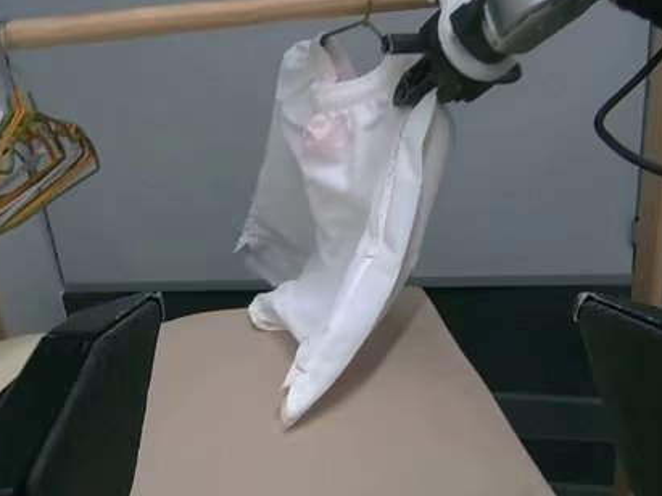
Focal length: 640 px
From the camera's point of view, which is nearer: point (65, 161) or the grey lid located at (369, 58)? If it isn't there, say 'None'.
None
